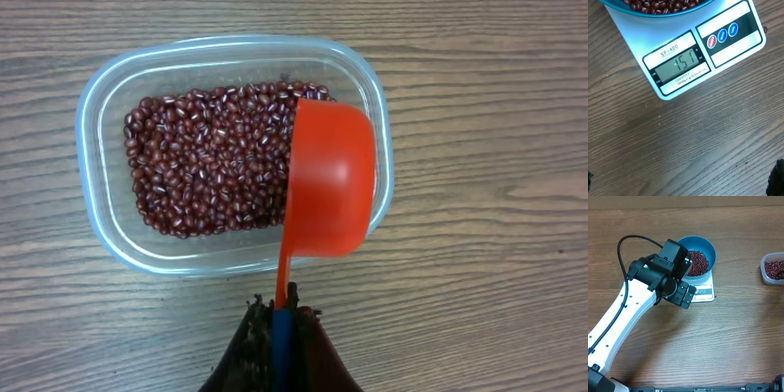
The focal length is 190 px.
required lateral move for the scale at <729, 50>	right
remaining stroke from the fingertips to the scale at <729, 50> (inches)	7
